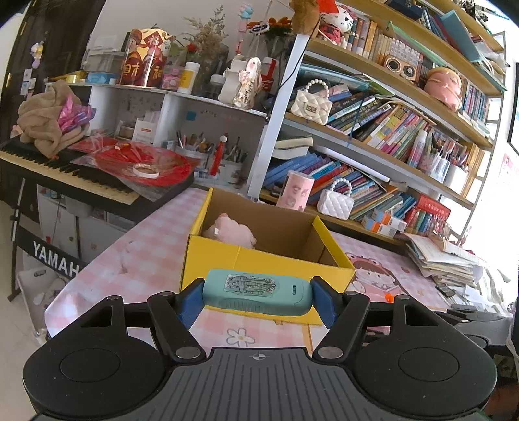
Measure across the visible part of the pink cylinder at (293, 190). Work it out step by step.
Physical span ≈ 7.9 cm
Opposite edges: (283, 187), (309, 196)
Apparent span = sqrt((309 - 283)^2 + (196 - 187)^2) = 28 px
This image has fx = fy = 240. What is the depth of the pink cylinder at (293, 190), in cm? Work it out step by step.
Depth = focal length * physical span / apparent span = 240 * 7.9 / 28 = 67.7 cm
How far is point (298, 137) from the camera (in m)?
0.811
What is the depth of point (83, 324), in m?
0.064
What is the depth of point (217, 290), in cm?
12.2
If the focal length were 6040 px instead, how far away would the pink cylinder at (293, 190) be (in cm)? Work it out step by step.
Depth = focal length * physical span / apparent span = 6040 * 7.9 / 28 = 1704.1 cm
